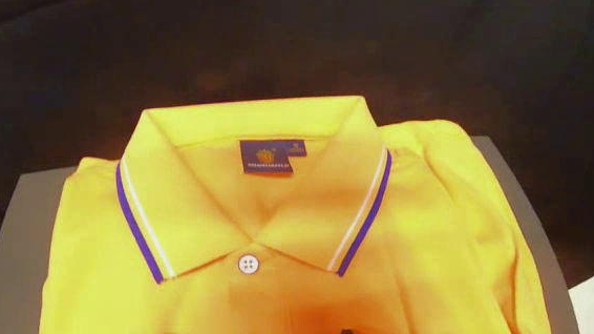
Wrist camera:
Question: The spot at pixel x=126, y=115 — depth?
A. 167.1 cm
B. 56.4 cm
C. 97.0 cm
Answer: B.

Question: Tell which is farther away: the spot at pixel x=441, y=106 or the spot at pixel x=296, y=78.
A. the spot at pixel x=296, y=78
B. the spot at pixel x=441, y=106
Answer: B.

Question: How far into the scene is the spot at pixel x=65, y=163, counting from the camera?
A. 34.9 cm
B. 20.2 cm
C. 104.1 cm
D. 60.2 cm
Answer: D.

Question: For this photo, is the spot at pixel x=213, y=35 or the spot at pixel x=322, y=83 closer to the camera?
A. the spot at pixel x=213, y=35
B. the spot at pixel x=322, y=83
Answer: A.

